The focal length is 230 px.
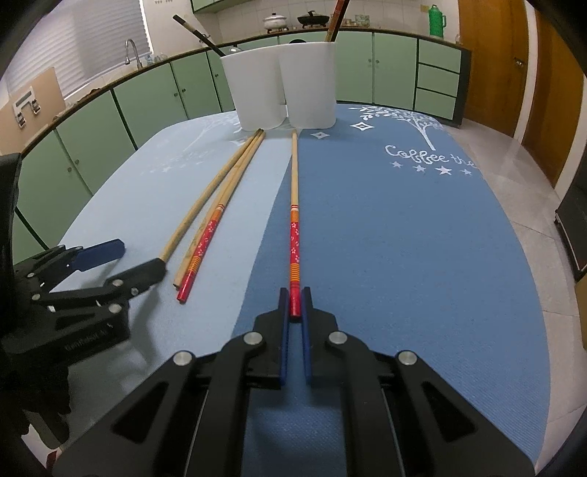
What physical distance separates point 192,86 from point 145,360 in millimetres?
1916

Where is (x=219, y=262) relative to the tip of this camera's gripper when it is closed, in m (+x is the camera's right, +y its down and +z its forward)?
(-0.054, -0.020, 0.023)

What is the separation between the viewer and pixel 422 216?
15.8 centimetres

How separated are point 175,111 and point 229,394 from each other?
1810 millimetres

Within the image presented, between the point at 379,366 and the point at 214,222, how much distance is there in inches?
6.14

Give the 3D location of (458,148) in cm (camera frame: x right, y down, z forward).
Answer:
(22.3, -12.4, 22.6)

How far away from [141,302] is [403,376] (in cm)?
17.0

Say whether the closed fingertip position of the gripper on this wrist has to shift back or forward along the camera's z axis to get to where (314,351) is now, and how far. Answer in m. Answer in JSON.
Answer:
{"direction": "back", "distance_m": 0.058}

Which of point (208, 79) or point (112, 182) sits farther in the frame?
point (208, 79)

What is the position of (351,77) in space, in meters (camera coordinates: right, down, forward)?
(0.495, -1.404, 1.537)

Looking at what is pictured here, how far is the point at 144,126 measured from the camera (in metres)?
1.122

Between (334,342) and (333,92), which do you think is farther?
(333,92)

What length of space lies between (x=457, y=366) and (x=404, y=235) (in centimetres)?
9.8

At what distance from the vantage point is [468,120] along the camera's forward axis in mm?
1597

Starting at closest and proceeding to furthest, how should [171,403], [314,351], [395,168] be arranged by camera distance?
1. [171,403]
2. [314,351]
3. [395,168]

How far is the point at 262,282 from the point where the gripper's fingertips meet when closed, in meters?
0.025

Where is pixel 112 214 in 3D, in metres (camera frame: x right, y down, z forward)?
(-0.235, -0.032, 0.220)

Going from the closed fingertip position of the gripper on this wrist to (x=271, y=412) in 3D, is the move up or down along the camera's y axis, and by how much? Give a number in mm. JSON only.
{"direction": "down", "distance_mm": 50}

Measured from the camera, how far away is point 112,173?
3.357 ft

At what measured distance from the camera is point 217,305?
5.18 inches

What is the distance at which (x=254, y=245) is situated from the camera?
15.9 centimetres

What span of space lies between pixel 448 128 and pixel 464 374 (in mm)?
2084

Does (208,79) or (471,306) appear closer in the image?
(471,306)

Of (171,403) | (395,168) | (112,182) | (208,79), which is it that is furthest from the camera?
(208,79)

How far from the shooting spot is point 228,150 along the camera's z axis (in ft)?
0.876

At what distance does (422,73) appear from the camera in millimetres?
1220

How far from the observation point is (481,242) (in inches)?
5.26
